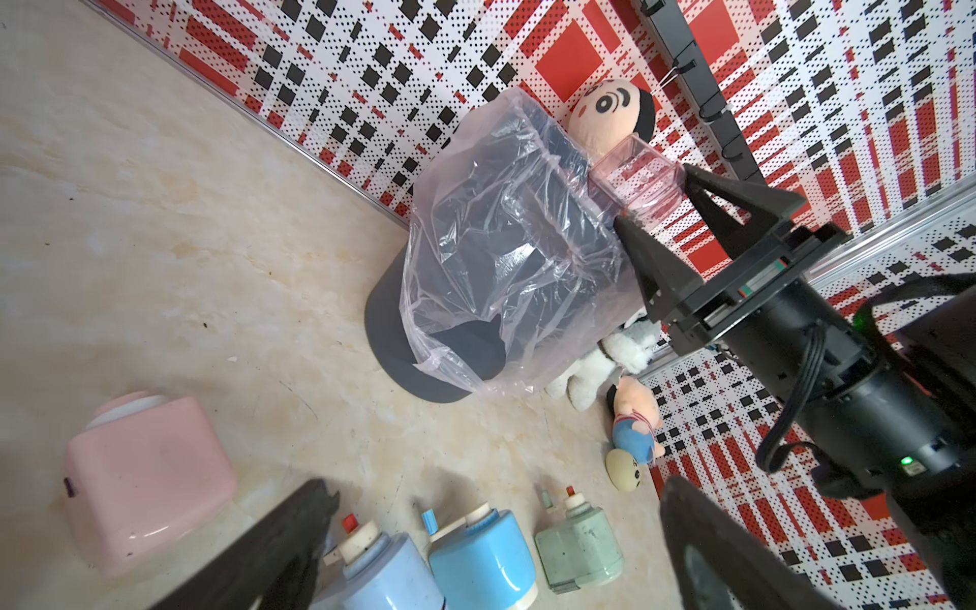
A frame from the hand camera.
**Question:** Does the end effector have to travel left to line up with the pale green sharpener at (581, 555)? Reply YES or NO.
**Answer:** NO

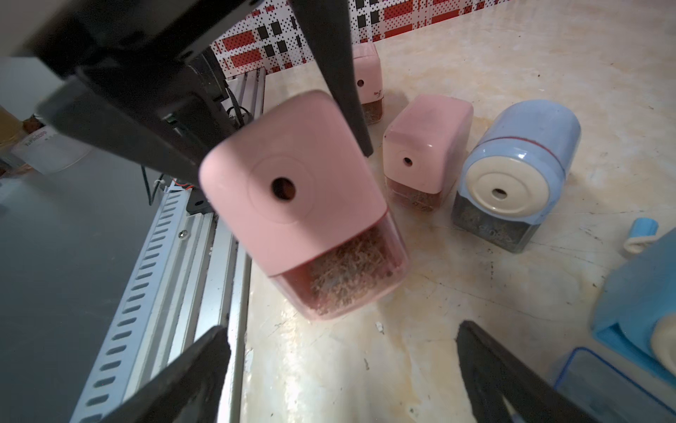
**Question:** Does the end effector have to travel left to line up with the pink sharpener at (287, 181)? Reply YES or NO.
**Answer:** YES

